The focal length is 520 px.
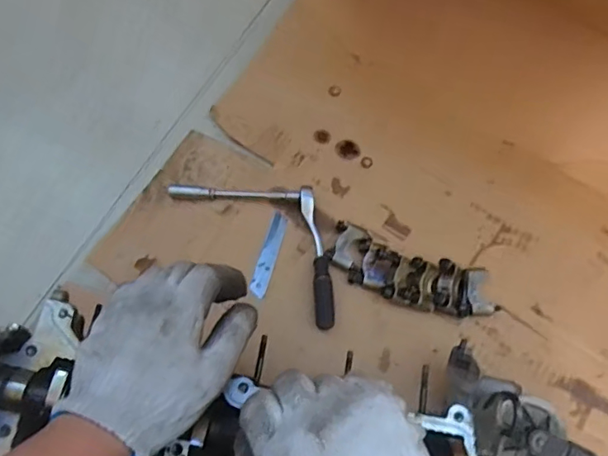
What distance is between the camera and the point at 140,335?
33.2 cm

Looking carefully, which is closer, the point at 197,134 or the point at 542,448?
the point at 542,448

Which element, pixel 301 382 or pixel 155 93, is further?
pixel 155 93

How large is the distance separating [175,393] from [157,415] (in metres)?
0.017

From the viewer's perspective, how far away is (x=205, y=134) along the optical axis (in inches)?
24.01

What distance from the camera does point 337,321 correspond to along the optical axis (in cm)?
53.2

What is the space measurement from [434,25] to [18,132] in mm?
506

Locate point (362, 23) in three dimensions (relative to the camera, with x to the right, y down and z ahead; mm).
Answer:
(70, -248, 641)

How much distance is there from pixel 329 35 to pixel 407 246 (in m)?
0.288

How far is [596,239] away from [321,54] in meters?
0.380

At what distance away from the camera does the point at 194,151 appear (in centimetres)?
59.8

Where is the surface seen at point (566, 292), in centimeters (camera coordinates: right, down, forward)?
(27.3, 6.7, 56.2)

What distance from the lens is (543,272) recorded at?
1.863 ft

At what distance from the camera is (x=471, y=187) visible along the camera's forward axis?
606 mm

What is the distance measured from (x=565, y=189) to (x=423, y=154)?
0.160m

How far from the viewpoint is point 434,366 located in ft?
1.718

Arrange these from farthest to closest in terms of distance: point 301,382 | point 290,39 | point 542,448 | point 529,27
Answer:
point 290,39, point 529,27, point 542,448, point 301,382

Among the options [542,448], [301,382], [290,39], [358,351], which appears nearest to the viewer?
[301,382]

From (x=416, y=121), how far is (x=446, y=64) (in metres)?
0.073

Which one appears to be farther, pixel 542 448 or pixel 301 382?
pixel 542 448

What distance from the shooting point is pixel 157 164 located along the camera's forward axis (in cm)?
59.6

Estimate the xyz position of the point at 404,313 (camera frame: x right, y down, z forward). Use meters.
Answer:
(0.102, 0.087, 0.542)

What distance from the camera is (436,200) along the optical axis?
1.958ft
